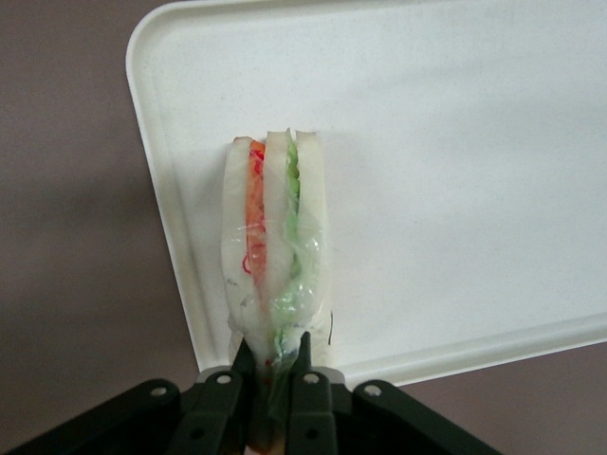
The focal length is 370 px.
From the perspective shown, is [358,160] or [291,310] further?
[358,160]

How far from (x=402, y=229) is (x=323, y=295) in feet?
0.440

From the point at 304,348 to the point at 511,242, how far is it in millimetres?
208

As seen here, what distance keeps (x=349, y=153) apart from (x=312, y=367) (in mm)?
148

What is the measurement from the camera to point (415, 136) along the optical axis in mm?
242

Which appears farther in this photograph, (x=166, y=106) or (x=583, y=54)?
(x=583, y=54)

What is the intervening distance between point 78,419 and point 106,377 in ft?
0.601

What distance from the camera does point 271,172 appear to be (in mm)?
152

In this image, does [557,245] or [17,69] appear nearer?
[17,69]

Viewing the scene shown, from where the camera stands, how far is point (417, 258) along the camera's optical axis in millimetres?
265

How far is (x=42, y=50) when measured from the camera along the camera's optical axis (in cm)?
20.0

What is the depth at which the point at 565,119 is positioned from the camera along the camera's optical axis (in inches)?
10.01

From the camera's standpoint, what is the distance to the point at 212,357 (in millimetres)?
261

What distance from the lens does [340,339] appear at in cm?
27.2

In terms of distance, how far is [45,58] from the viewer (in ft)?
0.659

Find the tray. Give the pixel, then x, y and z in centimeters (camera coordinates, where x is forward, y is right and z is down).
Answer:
[456,171], at (25.2, 10.3, -4.2)

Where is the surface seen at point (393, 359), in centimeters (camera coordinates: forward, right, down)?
(28.4, 6.7, 9.9)

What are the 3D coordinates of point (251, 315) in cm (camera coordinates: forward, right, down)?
(13.4, -2.0, 3.0)
